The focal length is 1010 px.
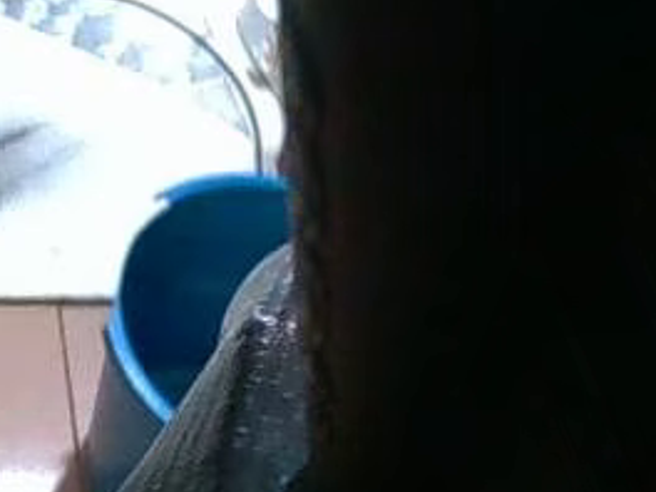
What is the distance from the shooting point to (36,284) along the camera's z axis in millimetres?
994

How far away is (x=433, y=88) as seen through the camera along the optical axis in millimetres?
59

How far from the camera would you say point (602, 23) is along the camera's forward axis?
56 millimetres

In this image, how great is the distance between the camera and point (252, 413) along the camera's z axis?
66 mm

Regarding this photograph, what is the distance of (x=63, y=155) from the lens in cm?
110.8

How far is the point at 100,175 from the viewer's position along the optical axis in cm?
110.8

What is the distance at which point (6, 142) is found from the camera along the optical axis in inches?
42.86
